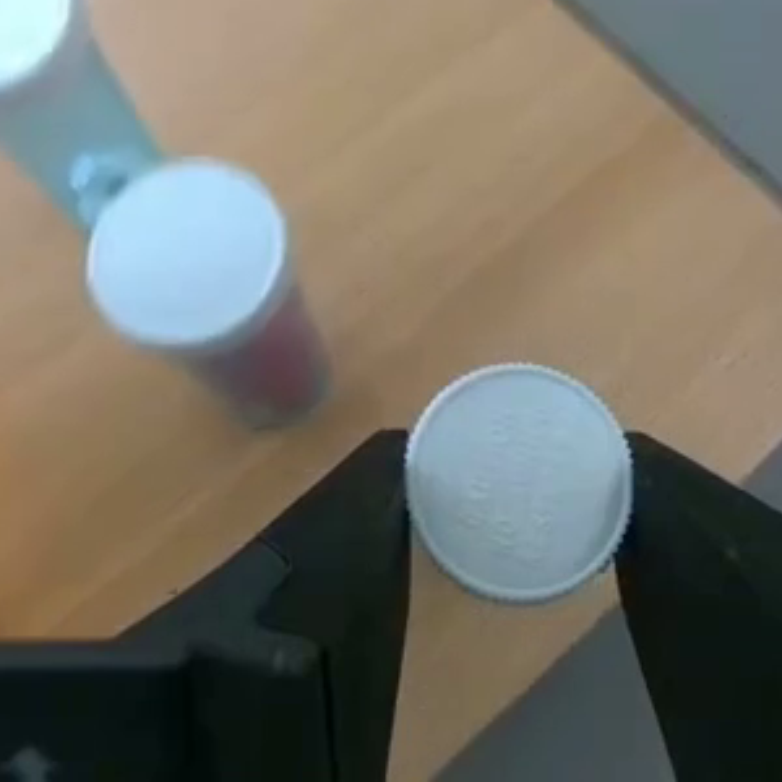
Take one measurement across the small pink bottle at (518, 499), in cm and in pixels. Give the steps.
Actual size ≈ 2.7 cm
Opposite edges: (518, 363), (518, 603)
Size in the image = 603 - 363 = 240 px
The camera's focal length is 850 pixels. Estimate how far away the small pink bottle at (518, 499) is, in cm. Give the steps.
Distance = focal length × actual size / size in the image = 850 × 2.7 / 240 = 9.6 cm
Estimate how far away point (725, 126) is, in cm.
23.9
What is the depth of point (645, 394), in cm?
16.8
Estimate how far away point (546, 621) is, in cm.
15.6
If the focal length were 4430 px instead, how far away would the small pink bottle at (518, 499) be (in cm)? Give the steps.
Distance = focal length × actual size / size in the image = 4430 × 2.7 / 240 = 49.8 cm
